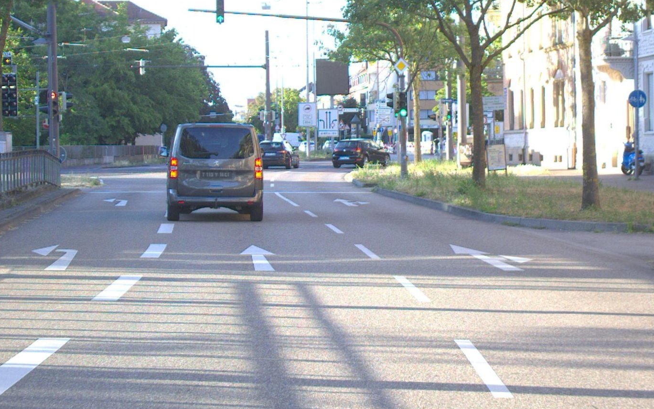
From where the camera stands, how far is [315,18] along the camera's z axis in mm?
53271

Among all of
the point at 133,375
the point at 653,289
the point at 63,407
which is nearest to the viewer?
the point at 63,407

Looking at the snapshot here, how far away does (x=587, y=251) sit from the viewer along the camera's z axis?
23.9 meters

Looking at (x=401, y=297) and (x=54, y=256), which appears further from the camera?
(x=54, y=256)

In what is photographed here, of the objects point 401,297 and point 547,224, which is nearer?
point 401,297

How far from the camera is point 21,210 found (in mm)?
32281

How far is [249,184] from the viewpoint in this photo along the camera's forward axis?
100 ft

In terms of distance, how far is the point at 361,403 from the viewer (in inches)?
390

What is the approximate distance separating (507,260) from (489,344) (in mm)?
9107

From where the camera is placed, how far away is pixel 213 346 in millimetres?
12514

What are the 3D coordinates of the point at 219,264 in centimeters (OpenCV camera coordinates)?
(-135, 75, 2051)

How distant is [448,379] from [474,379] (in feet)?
0.59

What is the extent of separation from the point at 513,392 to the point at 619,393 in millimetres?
674

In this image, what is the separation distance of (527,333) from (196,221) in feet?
61.4

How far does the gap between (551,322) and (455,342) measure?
6.20 feet

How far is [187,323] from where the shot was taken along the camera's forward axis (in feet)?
46.1

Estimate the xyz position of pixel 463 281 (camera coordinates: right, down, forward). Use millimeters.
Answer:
(1535, 863, 18472)

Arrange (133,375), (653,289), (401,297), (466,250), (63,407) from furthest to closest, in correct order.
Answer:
1. (466,250)
2. (653,289)
3. (401,297)
4. (133,375)
5. (63,407)

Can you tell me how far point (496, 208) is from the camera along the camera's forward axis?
3345cm

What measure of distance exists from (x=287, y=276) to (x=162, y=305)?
3744 millimetres

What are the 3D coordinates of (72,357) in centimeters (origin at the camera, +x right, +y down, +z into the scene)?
(-185, 110, 1188)

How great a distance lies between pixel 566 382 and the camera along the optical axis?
1086 cm

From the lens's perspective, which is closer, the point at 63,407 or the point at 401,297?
the point at 63,407
